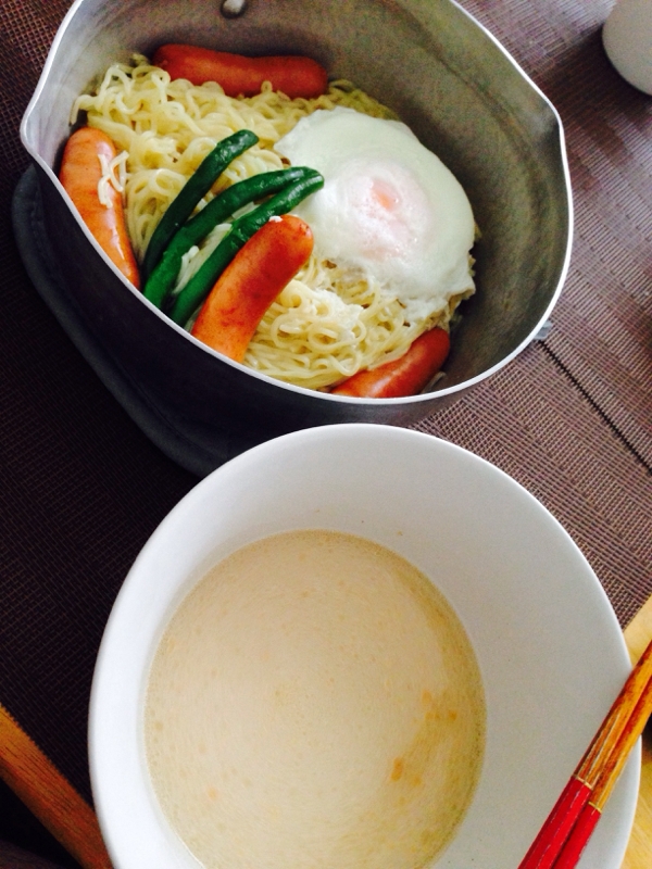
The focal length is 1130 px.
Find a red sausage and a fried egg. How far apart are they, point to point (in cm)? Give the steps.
Red sausage: pixel (242, 72), depth ≈ 47.4 cm
Fried egg: pixel (384, 206), depth ≈ 45.9 cm
Difference in the image plane ≈ 8.3 cm
Depth difference = 47.4 − 45.9 = 1.5 cm
Distance = √(difference in the image plane² + depth difference²) = √(8.3² + 1.5²) = 8.4 cm
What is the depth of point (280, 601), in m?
0.367
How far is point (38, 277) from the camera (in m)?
0.415
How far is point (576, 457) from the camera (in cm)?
47.8
